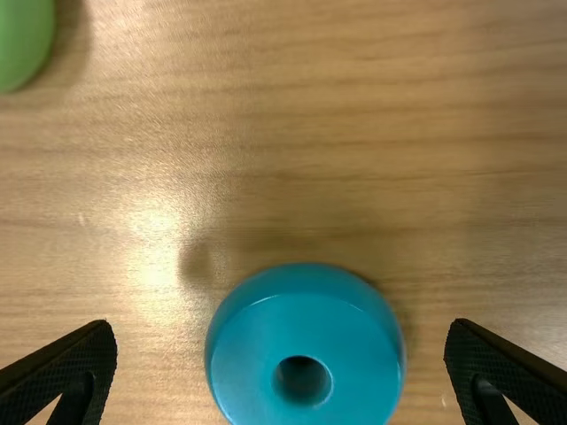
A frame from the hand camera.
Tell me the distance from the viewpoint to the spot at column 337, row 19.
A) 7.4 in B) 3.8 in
B
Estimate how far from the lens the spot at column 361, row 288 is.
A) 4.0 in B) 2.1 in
A
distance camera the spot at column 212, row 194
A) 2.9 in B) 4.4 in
B
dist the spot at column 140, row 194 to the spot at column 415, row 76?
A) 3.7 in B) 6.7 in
A
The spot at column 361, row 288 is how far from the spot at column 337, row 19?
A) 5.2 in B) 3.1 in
B
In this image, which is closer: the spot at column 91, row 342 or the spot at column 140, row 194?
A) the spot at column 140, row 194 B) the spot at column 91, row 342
B
